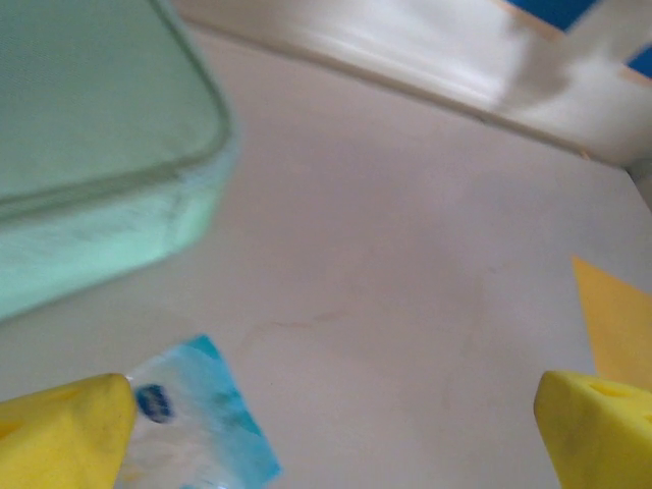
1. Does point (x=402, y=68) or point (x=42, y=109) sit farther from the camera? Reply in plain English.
Point (x=402, y=68) is the farther one.
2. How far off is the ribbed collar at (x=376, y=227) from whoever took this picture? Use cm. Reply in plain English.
I'd need a view that shows the ribbed collar, and this one doesn't.
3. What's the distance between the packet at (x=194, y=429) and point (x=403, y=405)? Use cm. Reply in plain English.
They're about 14.8 cm apart.
